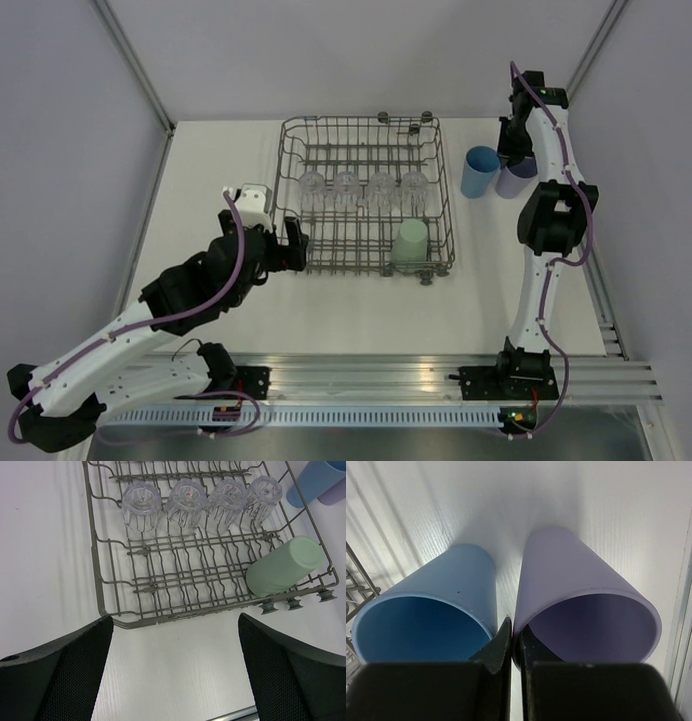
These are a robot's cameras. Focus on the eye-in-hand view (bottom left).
The rack @ (97, 585) is to the right of the end effector, true?
[a] Yes [b] No
Answer: b
Robot, how far forward along the gripper's axis is the rack @ (97, 585) from your fingertips?
[a] 27.1 cm [b] 12.7 cm
Answer: b
Give the straight-line distance between the green cup @ (284, 566) and the tool tip.
[a] 27.5 cm [b] 54.2 cm [c] 106.5 cm [d] 14.0 cm
Answer: a
